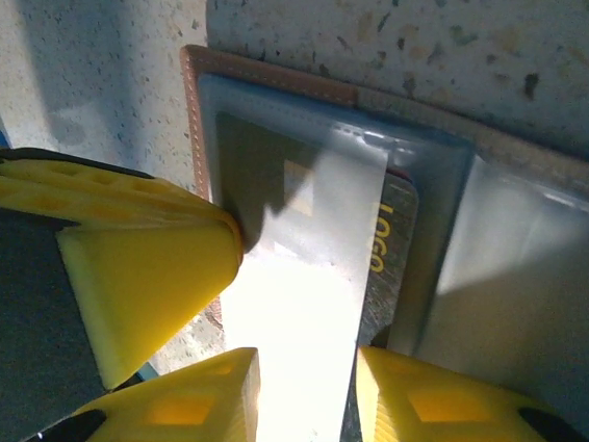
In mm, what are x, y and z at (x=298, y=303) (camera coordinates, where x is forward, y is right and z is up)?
(107, 1, -21)

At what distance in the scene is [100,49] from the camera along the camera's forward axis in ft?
0.54

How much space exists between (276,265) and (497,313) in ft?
0.18

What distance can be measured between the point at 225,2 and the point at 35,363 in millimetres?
90

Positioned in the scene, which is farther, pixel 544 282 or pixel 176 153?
pixel 176 153

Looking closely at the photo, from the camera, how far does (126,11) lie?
0.448ft

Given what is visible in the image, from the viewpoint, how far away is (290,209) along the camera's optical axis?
94 mm

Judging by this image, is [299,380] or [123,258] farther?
[299,380]

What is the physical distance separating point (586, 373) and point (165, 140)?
0.14 m

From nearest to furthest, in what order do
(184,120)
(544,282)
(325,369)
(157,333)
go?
(544,282) < (157,333) < (325,369) < (184,120)

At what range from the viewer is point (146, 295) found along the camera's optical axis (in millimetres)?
85

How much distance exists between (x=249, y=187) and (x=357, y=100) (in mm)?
37

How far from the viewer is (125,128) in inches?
6.91

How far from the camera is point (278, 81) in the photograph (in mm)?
91

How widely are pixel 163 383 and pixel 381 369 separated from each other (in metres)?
0.04

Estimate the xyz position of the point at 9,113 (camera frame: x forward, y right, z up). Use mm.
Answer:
(355, -248, 93)

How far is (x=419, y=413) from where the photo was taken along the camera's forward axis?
7.0cm

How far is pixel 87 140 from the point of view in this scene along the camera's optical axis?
0.720 feet

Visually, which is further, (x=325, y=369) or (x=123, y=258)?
(x=325, y=369)

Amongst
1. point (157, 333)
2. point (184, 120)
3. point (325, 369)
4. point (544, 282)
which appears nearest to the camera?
point (544, 282)

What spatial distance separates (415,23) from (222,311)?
113mm

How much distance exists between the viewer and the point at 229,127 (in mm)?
101

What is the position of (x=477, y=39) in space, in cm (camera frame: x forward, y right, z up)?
(6.1, 2.8, 2.8)
